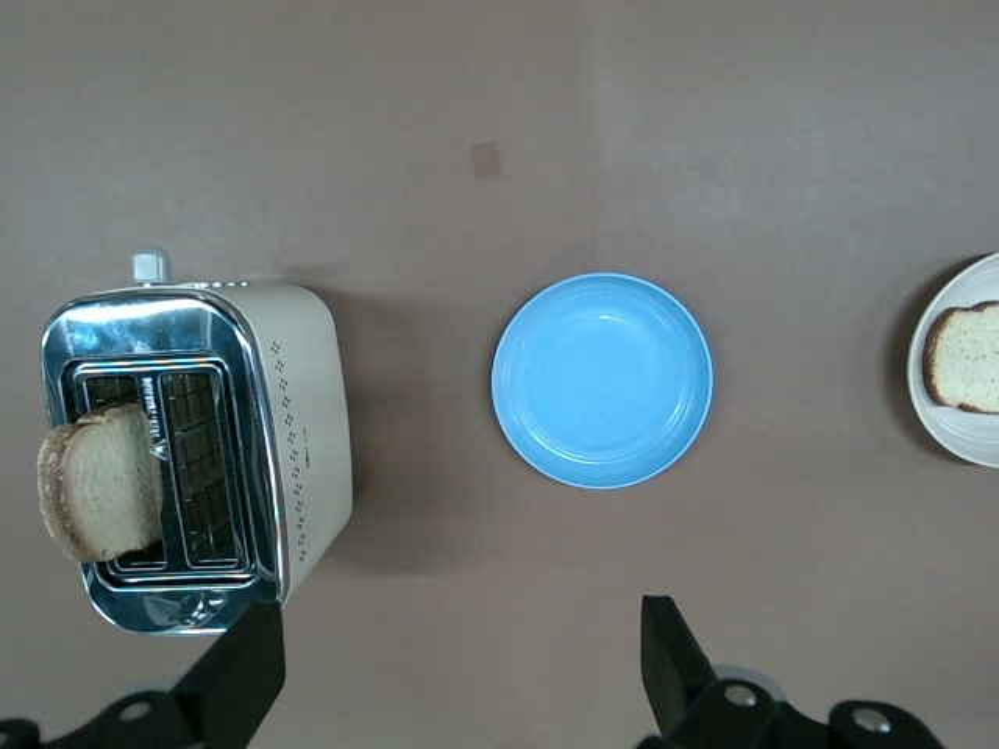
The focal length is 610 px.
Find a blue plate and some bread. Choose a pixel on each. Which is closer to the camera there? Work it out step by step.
Blue plate: at (601, 365), depth: about 55.7 cm
Bread: at (99, 468), depth: about 38.9 cm
Compare the depths: 38.9 < 55.7
Answer: bread
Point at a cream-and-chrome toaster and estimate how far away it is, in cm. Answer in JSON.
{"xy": [230, 365], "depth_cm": 39.5}
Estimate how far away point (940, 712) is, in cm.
61.0
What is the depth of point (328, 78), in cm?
53.4
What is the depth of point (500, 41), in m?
0.522
